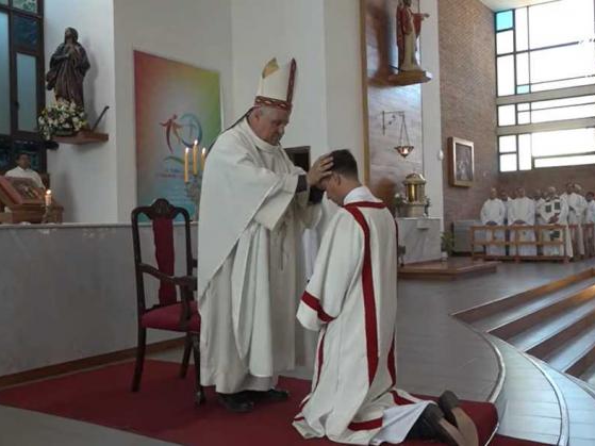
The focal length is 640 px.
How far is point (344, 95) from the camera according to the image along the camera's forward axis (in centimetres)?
1068

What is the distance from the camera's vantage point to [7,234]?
387 centimetres

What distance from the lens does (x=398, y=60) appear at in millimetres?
12254

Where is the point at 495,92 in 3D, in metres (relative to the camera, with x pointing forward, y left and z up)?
(19.07, -5.92, 3.92)

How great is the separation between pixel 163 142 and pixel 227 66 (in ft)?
6.56

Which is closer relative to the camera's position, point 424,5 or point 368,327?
point 368,327

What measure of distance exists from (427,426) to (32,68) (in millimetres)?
8405

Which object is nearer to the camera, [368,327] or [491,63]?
[368,327]

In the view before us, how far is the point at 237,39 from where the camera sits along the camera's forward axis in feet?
33.8

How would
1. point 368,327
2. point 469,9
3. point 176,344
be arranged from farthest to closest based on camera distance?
point 469,9
point 176,344
point 368,327

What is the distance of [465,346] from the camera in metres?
4.87

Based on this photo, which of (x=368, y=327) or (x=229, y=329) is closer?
(x=368, y=327)

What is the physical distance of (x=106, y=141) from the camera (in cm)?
836

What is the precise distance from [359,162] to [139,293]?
304 inches

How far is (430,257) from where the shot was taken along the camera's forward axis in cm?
1187

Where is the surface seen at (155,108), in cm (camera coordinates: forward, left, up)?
(877, 195, 159)

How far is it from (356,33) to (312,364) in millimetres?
8199

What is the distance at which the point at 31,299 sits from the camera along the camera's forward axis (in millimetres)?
3973

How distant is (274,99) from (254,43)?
7.62 metres

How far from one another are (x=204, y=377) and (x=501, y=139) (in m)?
17.7

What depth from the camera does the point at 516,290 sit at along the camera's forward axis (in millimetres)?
8056

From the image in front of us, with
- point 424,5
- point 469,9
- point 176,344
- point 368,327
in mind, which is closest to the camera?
point 368,327

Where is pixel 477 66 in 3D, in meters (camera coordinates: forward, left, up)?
(17.70, -5.00, 4.35)
